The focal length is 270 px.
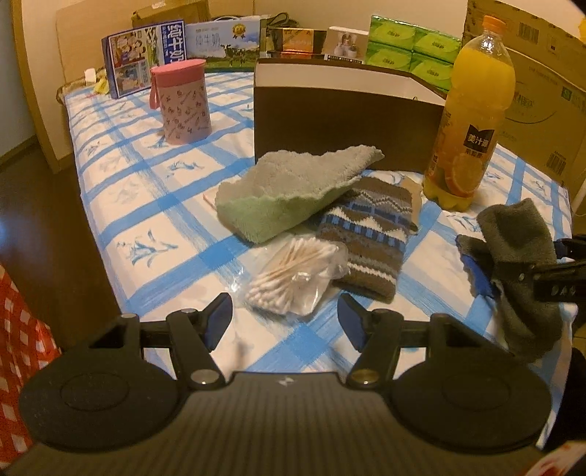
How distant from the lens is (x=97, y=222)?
0.29 metres

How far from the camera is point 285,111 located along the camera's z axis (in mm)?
317

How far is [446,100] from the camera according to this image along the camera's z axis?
28.1cm

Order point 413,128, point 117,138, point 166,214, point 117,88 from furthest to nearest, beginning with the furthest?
point 117,88, point 117,138, point 413,128, point 166,214

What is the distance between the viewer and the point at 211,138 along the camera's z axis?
43.8cm

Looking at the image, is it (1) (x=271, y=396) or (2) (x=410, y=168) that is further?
(2) (x=410, y=168)

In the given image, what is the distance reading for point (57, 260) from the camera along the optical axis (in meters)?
0.86

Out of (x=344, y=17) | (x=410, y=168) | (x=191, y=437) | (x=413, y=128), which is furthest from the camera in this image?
(x=344, y=17)

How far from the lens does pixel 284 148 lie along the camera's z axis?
35.6 centimetres

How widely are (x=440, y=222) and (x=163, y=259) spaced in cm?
33.1

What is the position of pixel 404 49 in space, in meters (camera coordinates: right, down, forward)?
(0.329, -0.507, 0.583)

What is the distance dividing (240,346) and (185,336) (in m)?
0.13

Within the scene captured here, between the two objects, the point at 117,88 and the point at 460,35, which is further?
the point at 460,35

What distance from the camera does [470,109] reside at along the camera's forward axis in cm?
24.7

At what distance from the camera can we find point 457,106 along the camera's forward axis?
26.2 cm

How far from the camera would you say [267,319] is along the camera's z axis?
0.22 m

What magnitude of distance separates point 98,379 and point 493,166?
0.66 metres

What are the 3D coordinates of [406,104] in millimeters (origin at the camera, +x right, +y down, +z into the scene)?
(160, -171, 311)

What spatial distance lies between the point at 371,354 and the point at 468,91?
1.066ft

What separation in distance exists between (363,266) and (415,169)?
0.24 meters

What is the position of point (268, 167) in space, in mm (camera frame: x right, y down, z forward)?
(-19, -70, 292)

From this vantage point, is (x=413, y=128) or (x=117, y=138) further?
(x=117, y=138)

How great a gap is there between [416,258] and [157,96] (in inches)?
18.03
